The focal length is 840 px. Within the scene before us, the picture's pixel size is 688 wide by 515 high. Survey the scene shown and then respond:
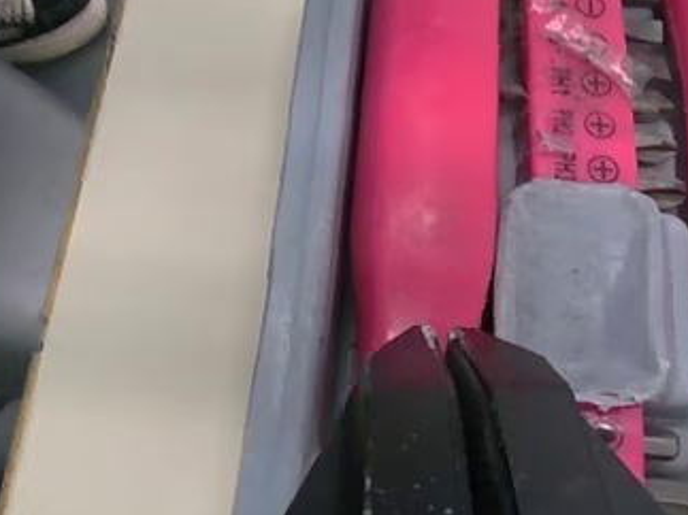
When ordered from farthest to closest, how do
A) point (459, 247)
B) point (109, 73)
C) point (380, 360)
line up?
point (109, 73), point (459, 247), point (380, 360)

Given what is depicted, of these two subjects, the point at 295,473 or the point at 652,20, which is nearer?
the point at 295,473

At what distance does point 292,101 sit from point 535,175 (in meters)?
0.038

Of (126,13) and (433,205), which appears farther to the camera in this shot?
(126,13)

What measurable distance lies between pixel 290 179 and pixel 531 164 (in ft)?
0.116

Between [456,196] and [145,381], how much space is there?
0.056 m

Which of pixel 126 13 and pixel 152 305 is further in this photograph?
pixel 126 13

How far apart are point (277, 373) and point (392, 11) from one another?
0.059 metres

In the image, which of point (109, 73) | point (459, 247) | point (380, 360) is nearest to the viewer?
point (380, 360)

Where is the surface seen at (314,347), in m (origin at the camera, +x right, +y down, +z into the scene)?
(-0.004, 0.012, 0.111)

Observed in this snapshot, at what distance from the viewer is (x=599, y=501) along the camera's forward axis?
0.206ft

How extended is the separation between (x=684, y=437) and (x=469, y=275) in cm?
3.7

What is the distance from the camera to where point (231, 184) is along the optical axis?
144mm

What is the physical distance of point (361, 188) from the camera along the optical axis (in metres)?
0.119

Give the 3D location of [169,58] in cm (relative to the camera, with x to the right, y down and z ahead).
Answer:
(-3.2, -3.6, 15.7)

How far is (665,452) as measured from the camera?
108 mm

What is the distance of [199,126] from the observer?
14.9 centimetres

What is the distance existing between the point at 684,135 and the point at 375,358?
75mm

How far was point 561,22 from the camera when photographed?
13.3 centimetres

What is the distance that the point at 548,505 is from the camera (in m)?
0.061

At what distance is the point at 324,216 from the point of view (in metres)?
0.120

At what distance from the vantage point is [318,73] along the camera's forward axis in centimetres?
12.9

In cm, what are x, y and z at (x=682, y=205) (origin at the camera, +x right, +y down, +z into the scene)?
(5.2, -0.8, 12.6)
